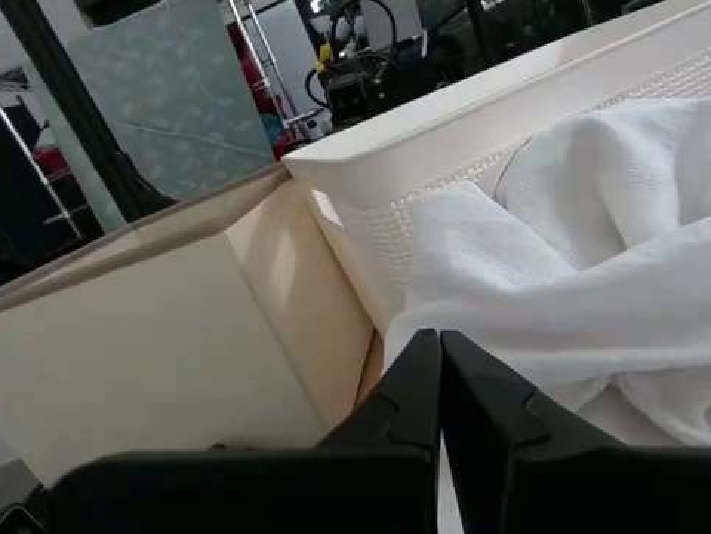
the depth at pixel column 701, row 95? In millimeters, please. That's 215 mm.
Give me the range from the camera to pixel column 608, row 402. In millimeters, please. Maybe 166 mm.
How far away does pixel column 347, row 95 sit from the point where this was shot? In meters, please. The camera is 0.598 m from pixel column 347, row 95.
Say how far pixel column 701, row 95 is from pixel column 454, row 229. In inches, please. About 5.9 in, straight-line.
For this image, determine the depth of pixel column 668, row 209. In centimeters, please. 17.1 cm from the camera.
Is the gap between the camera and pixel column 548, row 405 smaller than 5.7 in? yes
